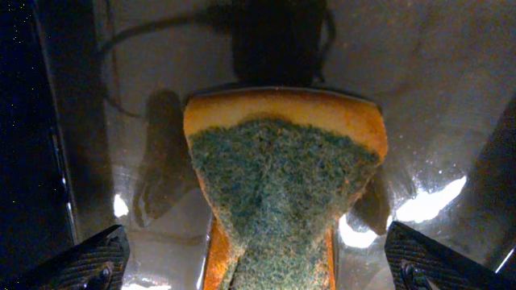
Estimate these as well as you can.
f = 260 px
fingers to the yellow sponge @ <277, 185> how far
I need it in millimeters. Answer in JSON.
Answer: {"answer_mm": 30}
